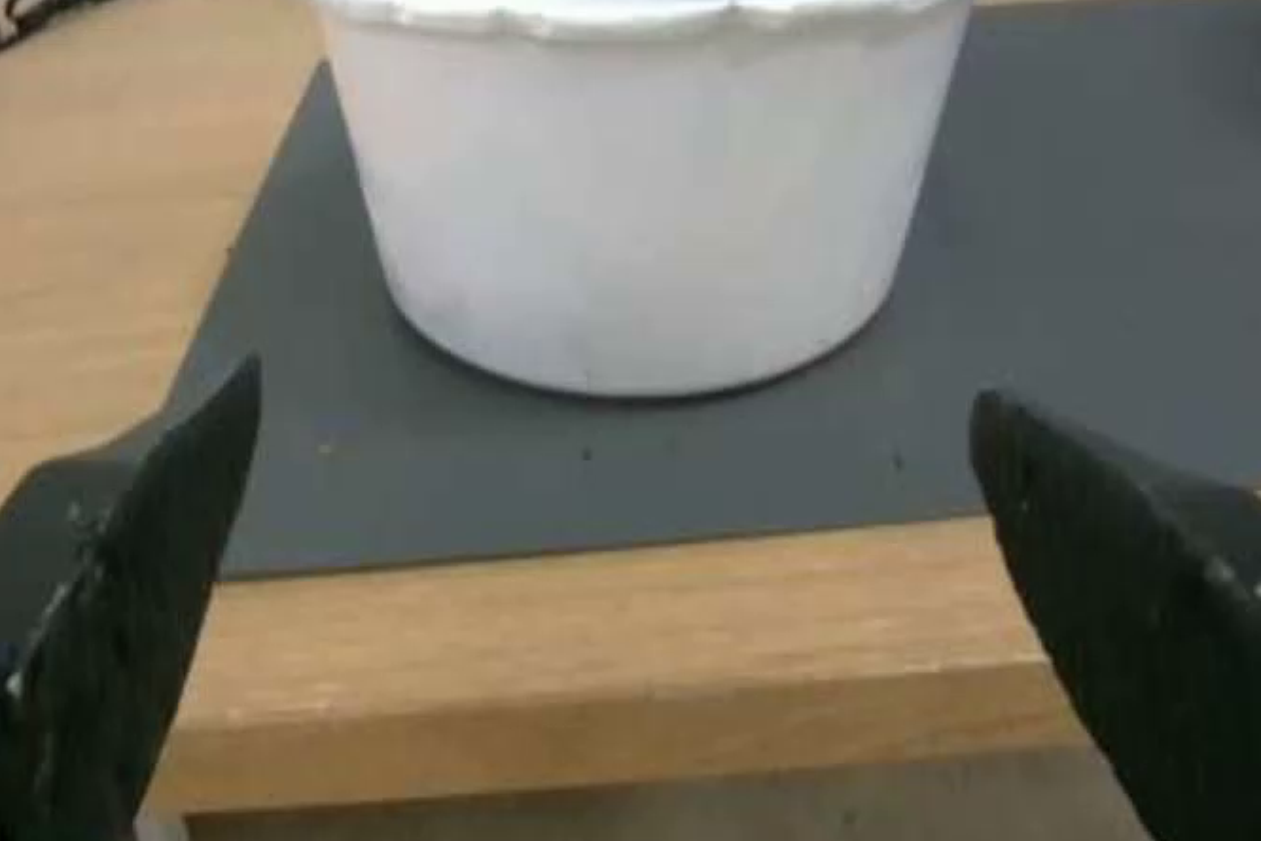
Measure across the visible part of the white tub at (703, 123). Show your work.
Actual span ≈ 17.6 cm
Edge pixels: (353, 143), (939, 110)
Apparent span = √((939 − 353)² + (143 − 110)²) = 587 px
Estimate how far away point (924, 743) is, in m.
0.22
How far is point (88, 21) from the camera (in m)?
0.69
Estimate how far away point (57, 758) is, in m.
0.08
